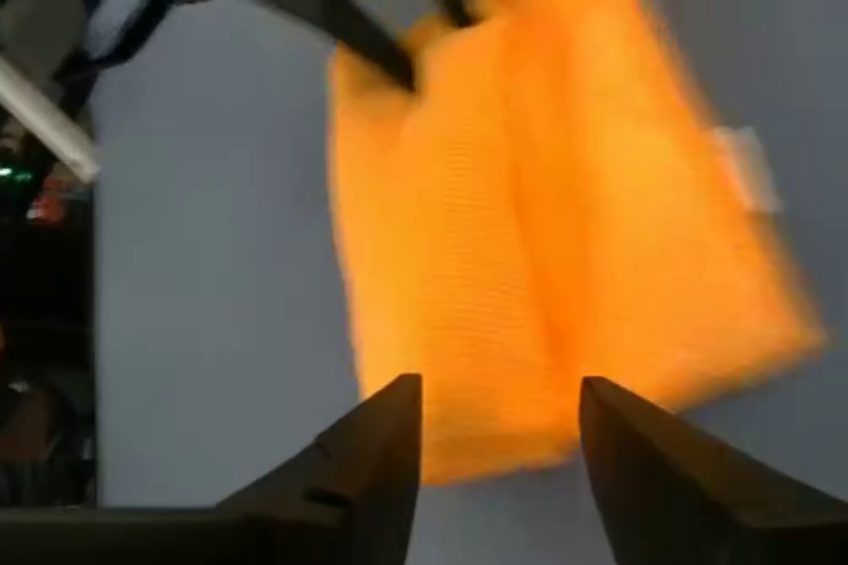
What left-right shift would put the TCP in line with the towel at (530, 253) in cm?
=> 1.4 to the right
Teleop check — nudging the hand 4 cm forward, would it still be short of the towel at (530, 253)? (Y/N)
=> Y.
Which one, up or down in the camera frame, makes the tool point straight at the towel at (530, 253)?
=> up
